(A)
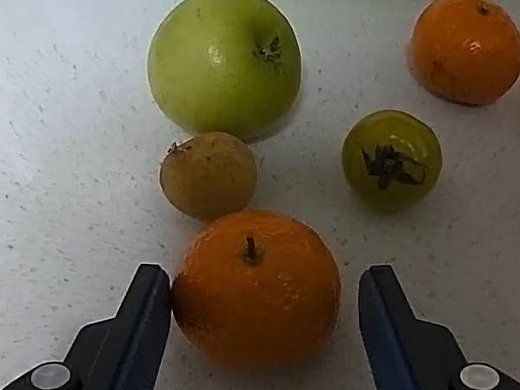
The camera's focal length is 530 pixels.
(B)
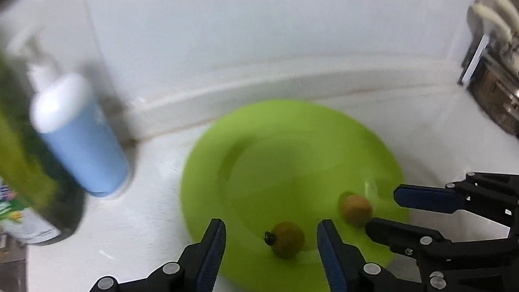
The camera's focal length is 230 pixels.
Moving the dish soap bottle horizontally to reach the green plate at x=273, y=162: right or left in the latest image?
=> Right
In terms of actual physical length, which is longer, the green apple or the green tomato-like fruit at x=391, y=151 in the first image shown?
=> The green apple
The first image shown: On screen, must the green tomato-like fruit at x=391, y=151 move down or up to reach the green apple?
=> Up
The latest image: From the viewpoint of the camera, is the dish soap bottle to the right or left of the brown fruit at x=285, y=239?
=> Left
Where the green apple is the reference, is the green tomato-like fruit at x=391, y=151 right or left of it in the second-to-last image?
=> Right
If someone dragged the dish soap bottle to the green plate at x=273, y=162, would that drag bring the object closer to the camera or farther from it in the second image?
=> Farther
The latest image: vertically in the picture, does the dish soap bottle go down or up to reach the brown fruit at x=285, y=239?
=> Down
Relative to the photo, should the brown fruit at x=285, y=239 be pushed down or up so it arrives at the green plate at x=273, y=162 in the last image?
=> Up
